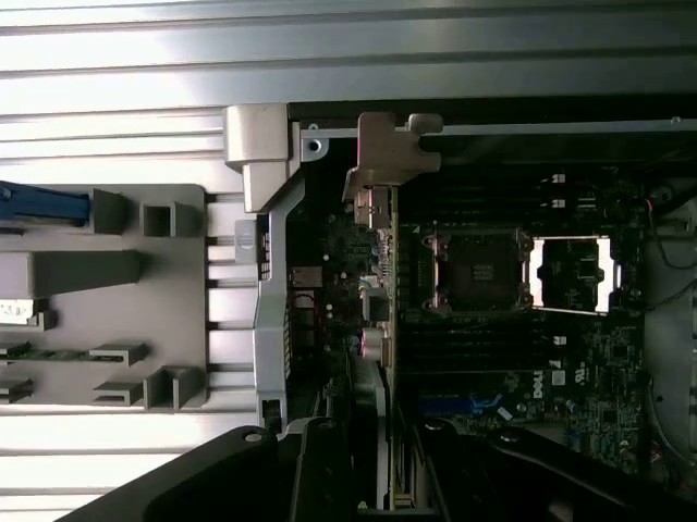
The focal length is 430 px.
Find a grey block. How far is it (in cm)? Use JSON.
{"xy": [29, 274], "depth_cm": 25.4}
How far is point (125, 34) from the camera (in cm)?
38.9
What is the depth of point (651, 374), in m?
0.39
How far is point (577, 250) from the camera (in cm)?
37.0
